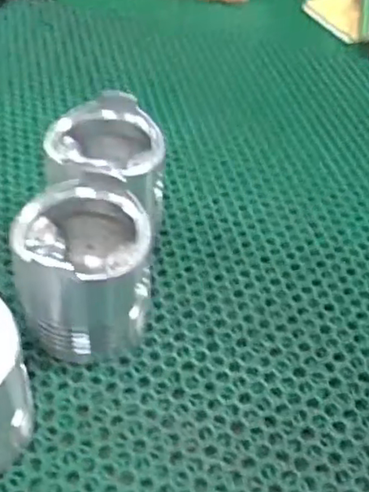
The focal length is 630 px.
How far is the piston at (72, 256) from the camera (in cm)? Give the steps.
Edges: (84, 175), (82, 363)
Real size ≈ 12.5 cm
Size in the image = sqrt((84 - 82)^2 + (363 - 175)^2) = 188 px
Depth = focal length * real size / size in the image = 630 * 12.5 / 188 = 41.9 cm
